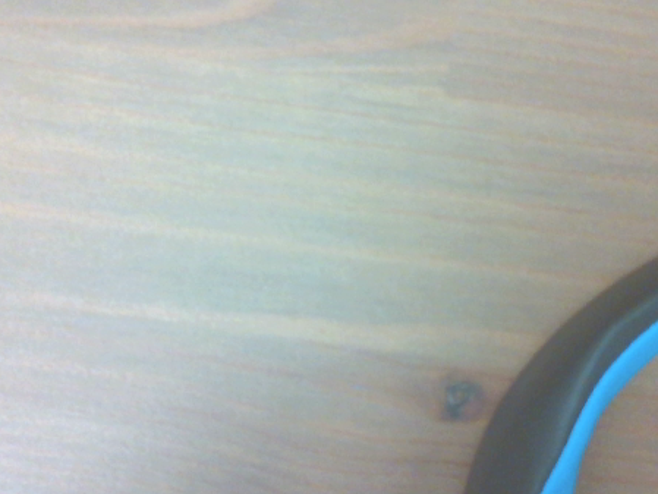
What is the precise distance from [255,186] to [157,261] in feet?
0.071

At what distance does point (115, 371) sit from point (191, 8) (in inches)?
2.55

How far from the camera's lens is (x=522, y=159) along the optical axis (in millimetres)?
156

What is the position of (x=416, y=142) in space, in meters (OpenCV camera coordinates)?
(0.015, -0.018, 0.156)

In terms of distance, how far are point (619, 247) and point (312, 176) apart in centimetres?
5.5

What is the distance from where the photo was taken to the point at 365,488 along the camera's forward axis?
155 millimetres

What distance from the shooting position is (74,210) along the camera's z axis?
0.510 ft

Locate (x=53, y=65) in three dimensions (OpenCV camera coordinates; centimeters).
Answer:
(-4.8, -3.2, 15.6)

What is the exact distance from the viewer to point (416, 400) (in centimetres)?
15.5

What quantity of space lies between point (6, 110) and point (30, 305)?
1.34 inches

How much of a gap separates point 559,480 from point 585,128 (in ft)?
0.202

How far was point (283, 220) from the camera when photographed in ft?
0.511

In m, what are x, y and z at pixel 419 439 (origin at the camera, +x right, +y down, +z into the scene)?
(0.016, 0.033, 0.155)

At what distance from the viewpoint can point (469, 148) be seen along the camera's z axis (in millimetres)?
156

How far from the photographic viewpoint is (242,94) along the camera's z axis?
6.14 inches

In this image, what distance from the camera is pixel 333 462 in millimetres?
155

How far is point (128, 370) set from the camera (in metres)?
0.155
